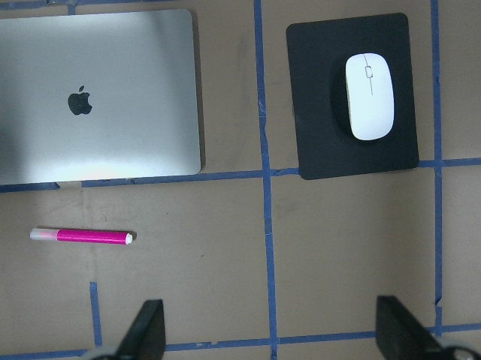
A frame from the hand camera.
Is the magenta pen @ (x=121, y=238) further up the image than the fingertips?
yes
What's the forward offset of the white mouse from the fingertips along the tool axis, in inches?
11.7 inches
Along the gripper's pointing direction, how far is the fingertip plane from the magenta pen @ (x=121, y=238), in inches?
11.6 inches
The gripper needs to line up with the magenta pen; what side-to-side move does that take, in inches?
left: 6.8 inches
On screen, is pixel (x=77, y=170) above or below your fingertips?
above
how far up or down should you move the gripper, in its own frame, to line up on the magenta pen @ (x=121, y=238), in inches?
down: 1.9 inches
